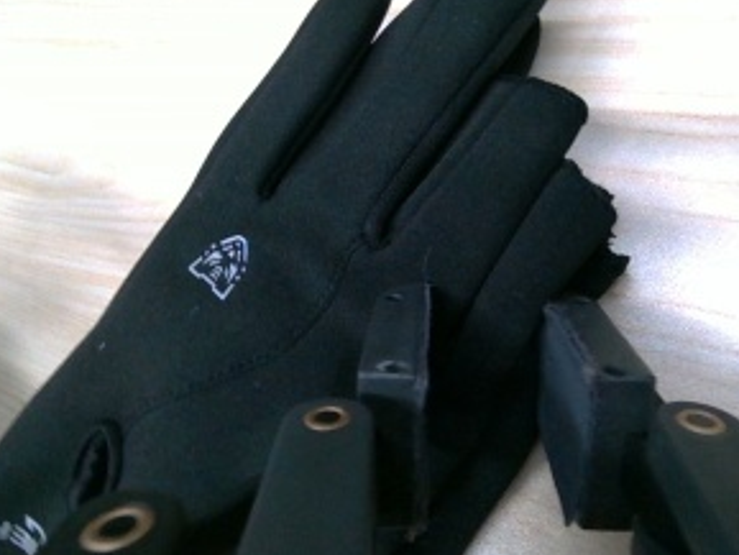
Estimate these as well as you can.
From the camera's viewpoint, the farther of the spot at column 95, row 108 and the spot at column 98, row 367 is the spot at column 95, row 108.
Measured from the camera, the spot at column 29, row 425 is 12 cm away.
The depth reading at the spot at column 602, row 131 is 12 cm.
